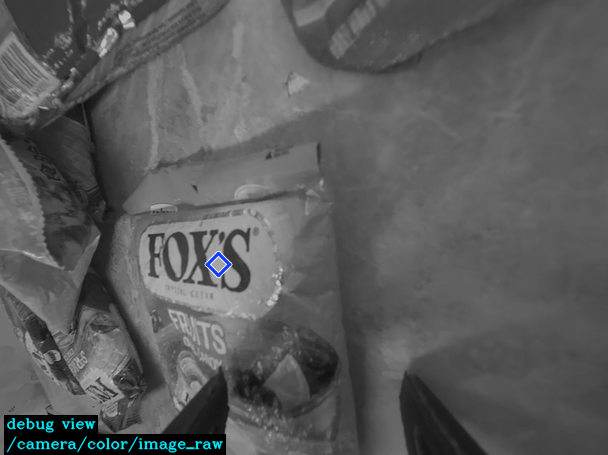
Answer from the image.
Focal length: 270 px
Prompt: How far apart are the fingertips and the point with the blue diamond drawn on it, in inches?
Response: 2.1

